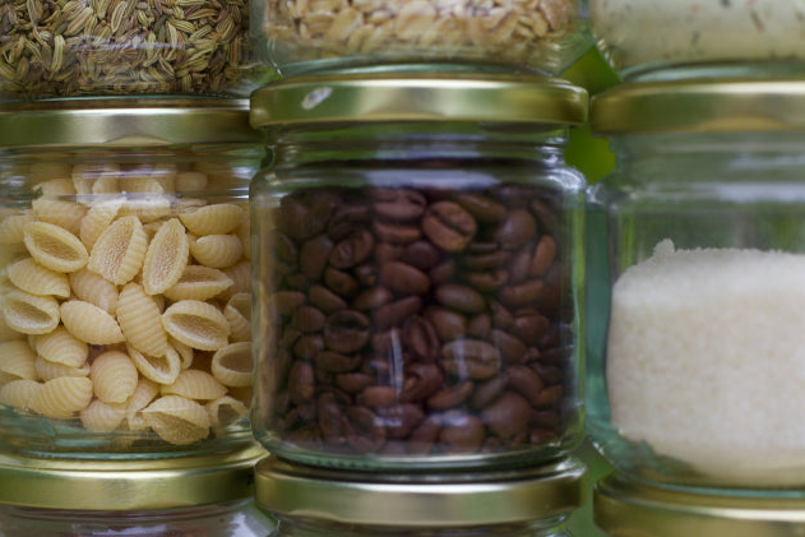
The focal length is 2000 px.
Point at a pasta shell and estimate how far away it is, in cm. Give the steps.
Position in the image: (142, 322)
Opposite edges: (125, 287), (157, 356)
Apparent span = √((157 - 125)² + (356 - 287)²) = 76 px
Physical span ≈ 1.7 cm
Depth = focal length · physical span / apparent span = 2000 · 1.7 / 76 = 44.7 cm
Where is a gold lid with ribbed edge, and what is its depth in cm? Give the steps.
Position in the image: (417, 98)
Opposite edges: (251, 101), (586, 98)
Apparent span = √((586 - 251)² + (101 - 98)²) = 335 px
Physical span ≈ 7.0 cm
Depth = focal length · physical span / apparent span = 2000 · 7.0 / 335 = 41.8 cm
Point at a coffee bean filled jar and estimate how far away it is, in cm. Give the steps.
Position in the image: (416, 269)
Opposite edges: (412, 468), (416, 78)
Apparent span = √((416 - 412)² + (468 - 78)²) = 390 px
Physical span ≈ 8.2 cm
Depth = focal length · physical span / apparent span = 2000 · 8.2 / 390 = 42.1 cm
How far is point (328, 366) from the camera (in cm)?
42.3
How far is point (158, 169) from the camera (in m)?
0.470
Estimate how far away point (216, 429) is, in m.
0.473
